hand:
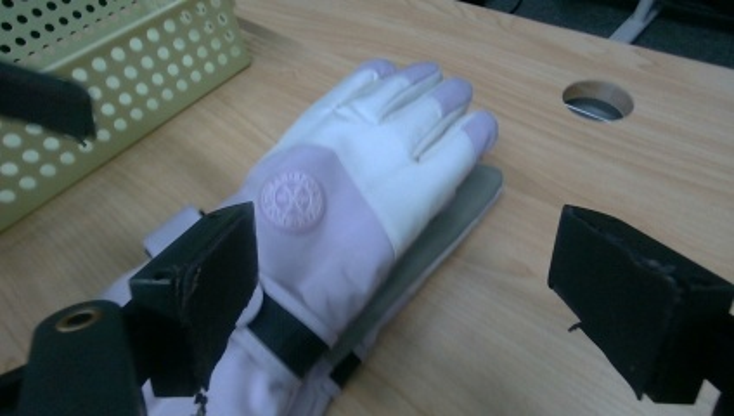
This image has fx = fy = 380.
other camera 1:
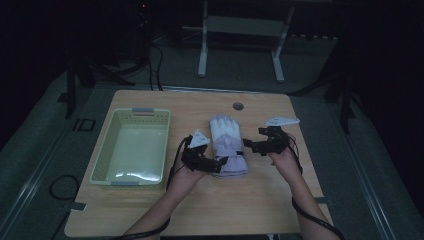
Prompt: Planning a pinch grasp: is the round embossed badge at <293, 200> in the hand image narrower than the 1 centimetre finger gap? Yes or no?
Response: No.

